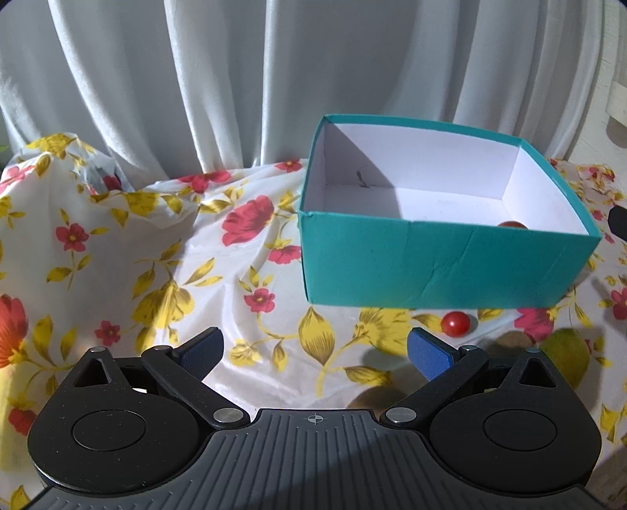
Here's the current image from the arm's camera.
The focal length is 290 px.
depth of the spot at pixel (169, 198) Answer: 33.9 centimeters
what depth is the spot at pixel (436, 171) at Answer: 37.0 centimeters
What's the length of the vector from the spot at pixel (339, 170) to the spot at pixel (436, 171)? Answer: 13.7 centimeters
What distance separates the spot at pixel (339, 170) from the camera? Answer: 39.1 centimeters
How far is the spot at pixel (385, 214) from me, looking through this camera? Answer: 36.0 centimeters
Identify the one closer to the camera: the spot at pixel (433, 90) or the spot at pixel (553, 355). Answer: the spot at pixel (553, 355)
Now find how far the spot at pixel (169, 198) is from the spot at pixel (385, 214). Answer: 27.7 centimeters
